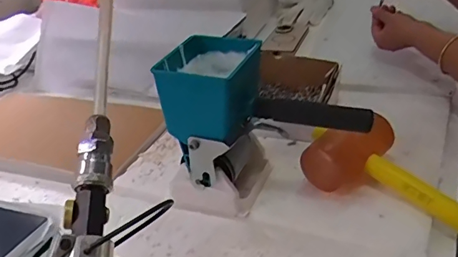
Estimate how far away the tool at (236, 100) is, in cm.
53.8
